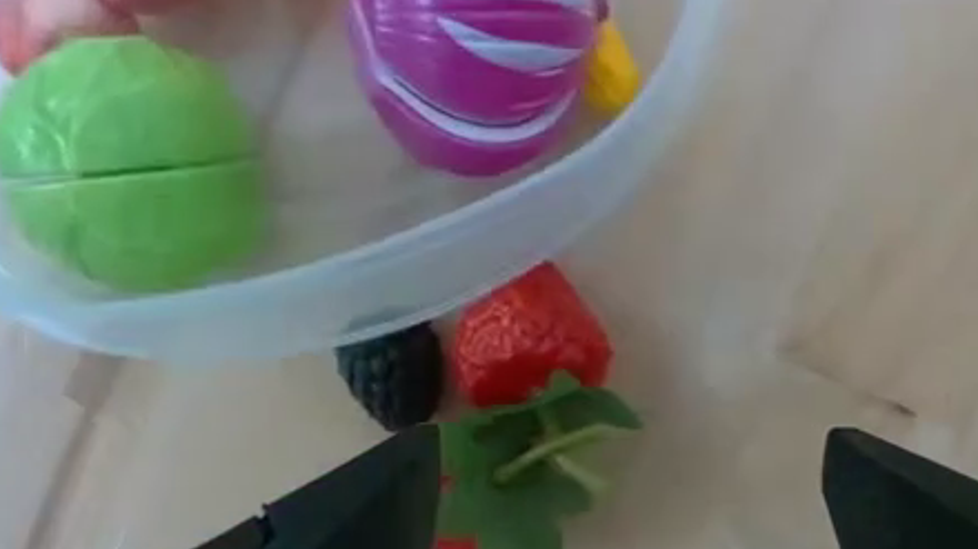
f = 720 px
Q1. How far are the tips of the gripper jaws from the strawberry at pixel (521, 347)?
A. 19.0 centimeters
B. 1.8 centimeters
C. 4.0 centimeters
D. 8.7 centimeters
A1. C

